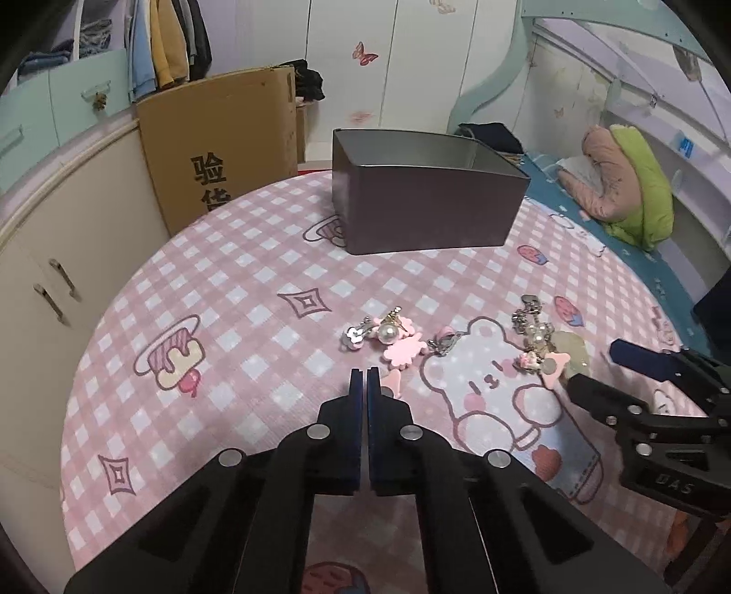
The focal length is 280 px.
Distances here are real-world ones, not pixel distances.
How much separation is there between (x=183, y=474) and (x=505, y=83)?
180.1 centimetres

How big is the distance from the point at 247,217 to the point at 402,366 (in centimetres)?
18.5

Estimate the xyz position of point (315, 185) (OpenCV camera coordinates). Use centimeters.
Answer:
(-5.3, -12.5, 27.1)

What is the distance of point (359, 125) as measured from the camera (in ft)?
4.128

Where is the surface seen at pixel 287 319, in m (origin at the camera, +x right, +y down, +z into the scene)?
(-0.046, 0.008, 0.159)

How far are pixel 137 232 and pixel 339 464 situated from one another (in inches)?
35.85

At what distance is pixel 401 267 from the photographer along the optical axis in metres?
0.195

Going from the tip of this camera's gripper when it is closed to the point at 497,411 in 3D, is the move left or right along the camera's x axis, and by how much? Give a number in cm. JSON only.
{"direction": "right", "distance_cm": 6.9}

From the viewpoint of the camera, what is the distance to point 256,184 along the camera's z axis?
73.3cm

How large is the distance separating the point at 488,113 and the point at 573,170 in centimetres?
56.1

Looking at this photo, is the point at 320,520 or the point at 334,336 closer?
the point at 320,520

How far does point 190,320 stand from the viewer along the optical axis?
0.151 meters

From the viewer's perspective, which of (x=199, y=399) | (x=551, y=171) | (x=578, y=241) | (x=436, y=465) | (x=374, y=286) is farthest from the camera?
(x=551, y=171)

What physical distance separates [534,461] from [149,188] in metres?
1.039

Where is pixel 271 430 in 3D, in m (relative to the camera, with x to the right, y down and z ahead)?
(-0.044, 0.057, 0.117)

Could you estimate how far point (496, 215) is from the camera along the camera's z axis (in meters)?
0.198

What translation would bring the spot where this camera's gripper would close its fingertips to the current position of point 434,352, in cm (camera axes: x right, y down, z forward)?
(3.8, -1.0, 2.2)

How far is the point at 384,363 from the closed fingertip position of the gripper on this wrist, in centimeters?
1.8

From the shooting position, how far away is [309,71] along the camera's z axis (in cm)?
83.3

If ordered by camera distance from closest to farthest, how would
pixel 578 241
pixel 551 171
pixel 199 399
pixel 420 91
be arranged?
pixel 199 399 → pixel 578 241 → pixel 420 91 → pixel 551 171

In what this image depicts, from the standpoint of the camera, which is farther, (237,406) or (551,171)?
(551,171)

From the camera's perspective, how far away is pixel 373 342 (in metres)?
0.154

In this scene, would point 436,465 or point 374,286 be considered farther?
point 374,286

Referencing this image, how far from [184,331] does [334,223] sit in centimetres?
14.3

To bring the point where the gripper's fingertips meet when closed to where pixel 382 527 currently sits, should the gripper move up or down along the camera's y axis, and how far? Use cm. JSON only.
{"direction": "down", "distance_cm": 5.8}

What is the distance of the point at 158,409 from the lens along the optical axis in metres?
0.112

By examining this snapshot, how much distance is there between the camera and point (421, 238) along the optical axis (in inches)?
7.95
